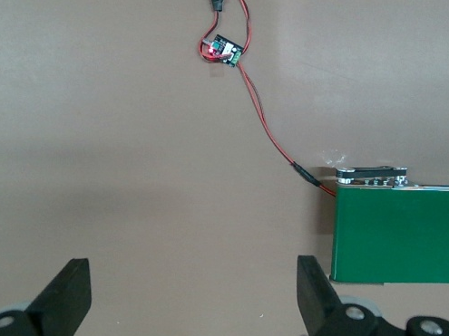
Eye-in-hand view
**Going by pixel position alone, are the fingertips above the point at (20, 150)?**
no

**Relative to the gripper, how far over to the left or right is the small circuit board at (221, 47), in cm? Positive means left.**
-1.6

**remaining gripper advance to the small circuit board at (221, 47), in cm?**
41.1

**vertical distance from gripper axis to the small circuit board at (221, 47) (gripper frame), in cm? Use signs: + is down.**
-16.2

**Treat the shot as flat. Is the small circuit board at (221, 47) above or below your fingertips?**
above

